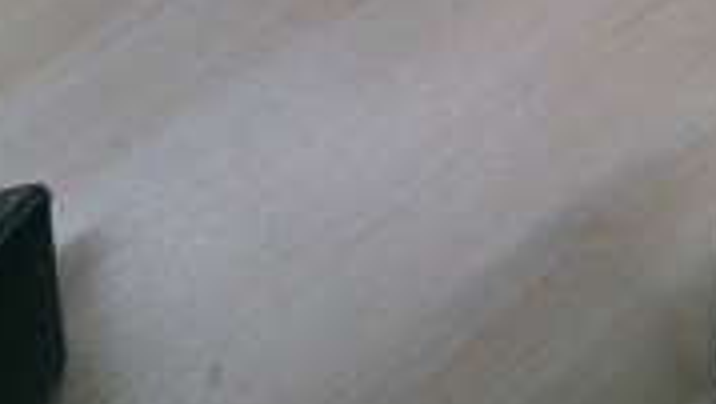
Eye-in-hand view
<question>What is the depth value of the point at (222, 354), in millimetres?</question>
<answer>Somewhere near 103 millimetres.</answer>
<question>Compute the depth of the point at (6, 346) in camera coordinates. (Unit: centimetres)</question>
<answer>The camera is 7.5 centimetres from the point at (6, 346).</answer>
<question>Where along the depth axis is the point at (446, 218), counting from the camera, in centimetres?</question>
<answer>Somewhere near 11.1 centimetres.</answer>
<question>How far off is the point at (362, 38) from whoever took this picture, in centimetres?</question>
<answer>About 11.7 centimetres.</answer>
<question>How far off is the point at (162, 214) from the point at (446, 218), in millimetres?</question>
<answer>I get 36 millimetres.</answer>
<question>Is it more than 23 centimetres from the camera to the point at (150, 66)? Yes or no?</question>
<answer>no</answer>
